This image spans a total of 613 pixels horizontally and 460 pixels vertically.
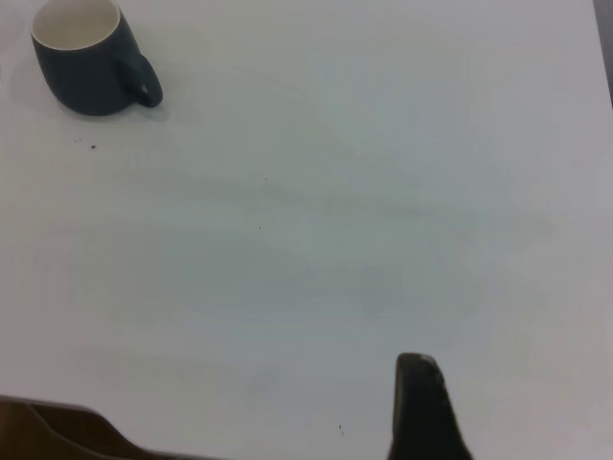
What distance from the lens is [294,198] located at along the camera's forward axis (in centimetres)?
54.3

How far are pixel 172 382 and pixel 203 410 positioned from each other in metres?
0.033

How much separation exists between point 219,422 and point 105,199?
0.759 feet

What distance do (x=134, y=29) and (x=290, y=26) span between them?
0.564ft

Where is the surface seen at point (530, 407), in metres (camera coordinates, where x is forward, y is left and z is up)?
(0.452, -0.176, -0.133)

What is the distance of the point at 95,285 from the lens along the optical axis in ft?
1.633

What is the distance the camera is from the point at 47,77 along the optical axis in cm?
55.6

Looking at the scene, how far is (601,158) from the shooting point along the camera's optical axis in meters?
0.569

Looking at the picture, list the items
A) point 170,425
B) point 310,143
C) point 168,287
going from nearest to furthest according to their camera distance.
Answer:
point 170,425
point 168,287
point 310,143

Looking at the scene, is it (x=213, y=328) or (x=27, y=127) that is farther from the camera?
(x=27, y=127)

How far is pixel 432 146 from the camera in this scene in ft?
1.884

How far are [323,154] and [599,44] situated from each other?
0.341m

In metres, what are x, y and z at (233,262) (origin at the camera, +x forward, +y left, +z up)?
(0.510, 0.060, -0.024)

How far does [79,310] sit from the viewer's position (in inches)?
19.15

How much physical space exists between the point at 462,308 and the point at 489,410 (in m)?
0.084

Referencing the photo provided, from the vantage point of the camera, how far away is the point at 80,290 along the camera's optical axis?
495mm

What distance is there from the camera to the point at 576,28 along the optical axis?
0.657 meters

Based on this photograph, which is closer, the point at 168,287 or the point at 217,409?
the point at 217,409

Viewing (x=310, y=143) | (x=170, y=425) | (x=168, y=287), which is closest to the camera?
(x=170, y=425)

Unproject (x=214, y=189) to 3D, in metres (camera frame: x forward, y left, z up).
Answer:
(0.547, 0.082, 0.043)

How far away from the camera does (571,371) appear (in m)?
0.466

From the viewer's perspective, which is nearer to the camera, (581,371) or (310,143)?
(581,371)

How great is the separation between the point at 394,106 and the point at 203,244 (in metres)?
0.243
